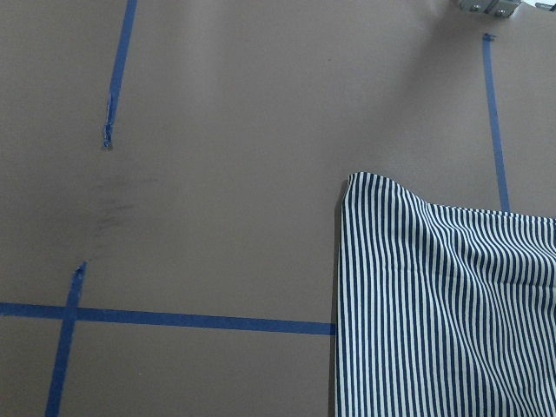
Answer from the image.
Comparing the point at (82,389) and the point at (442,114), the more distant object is the point at (442,114).
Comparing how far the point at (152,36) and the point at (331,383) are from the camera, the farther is the point at (152,36).
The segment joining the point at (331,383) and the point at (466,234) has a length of 7.6 in.
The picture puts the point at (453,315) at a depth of 14.5 in.
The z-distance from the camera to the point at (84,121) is 14.7 in.
